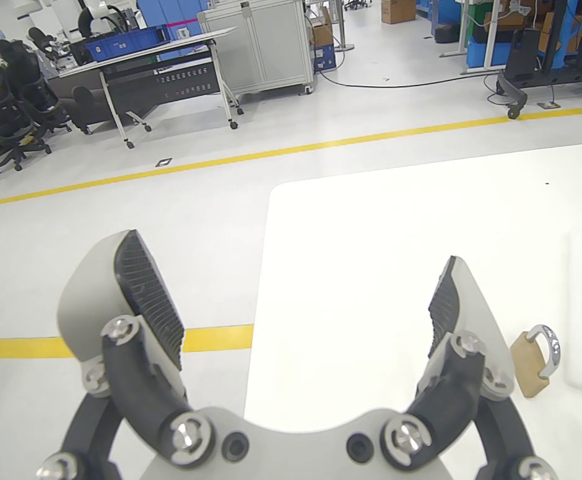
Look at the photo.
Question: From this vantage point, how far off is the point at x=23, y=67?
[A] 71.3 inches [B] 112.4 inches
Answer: B

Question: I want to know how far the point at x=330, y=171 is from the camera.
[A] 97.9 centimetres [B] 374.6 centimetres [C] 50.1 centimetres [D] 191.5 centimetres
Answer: D

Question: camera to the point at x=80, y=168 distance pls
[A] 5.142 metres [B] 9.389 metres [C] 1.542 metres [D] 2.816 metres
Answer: D

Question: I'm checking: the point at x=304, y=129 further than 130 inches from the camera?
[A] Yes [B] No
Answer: B

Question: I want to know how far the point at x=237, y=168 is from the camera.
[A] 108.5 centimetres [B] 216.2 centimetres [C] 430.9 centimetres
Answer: B

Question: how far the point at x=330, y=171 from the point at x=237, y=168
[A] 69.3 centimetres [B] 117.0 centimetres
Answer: A

